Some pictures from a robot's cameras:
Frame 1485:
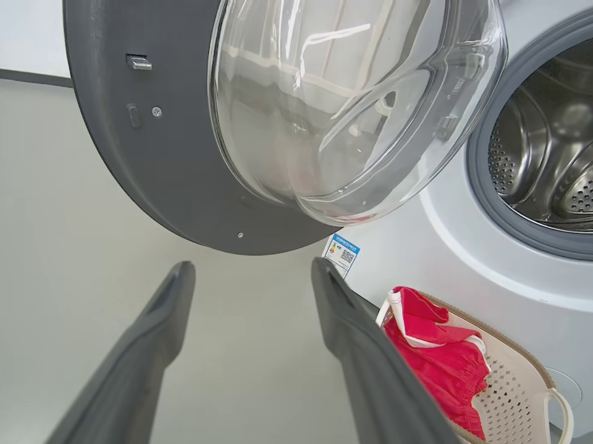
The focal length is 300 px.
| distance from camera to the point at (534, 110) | 67 centimeters |
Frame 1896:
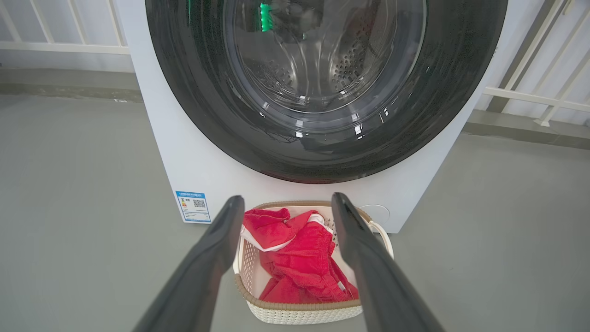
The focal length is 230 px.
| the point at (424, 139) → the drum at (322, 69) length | 21 centimeters |
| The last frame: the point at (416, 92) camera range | 35 centimeters |
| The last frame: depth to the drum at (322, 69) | 37 centimeters |
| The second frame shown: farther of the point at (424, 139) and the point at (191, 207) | the point at (191, 207) |
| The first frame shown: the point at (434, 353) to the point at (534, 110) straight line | 54 centimeters |
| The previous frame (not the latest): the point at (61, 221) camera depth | 65 centimeters |
